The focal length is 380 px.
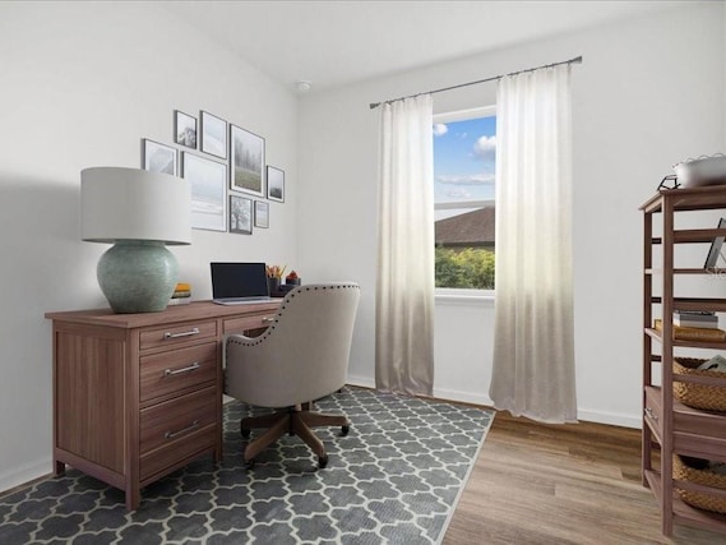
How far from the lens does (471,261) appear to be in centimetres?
305

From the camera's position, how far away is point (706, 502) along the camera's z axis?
142 centimetres

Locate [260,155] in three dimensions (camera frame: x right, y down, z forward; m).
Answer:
(-0.83, -0.96, 3.15)

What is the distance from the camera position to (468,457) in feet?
6.66

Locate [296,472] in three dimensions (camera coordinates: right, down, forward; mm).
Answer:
(-324, 985, 1881)

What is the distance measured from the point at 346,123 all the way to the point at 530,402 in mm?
2677

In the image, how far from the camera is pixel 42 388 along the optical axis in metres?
1.90

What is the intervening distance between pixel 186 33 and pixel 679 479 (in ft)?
11.7

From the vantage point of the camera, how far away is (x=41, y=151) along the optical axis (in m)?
1.87

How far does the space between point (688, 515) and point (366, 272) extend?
2.42m

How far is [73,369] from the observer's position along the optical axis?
176 cm

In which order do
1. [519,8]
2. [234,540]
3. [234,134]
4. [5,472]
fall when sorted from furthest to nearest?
[234,134], [519,8], [5,472], [234,540]

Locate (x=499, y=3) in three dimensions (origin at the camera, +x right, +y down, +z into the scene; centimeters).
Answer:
(83, -163, 229)

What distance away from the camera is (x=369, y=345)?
131 inches

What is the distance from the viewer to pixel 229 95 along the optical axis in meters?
2.86

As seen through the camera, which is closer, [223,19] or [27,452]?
[27,452]

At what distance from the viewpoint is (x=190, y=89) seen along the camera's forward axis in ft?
8.44

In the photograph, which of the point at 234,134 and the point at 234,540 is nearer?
the point at 234,540

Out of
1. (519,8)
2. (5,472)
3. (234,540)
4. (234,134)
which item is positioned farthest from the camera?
(234,134)

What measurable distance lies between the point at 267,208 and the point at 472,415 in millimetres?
2272

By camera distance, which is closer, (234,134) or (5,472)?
(5,472)

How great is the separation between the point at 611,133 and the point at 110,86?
10.0ft

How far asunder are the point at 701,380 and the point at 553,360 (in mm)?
1162
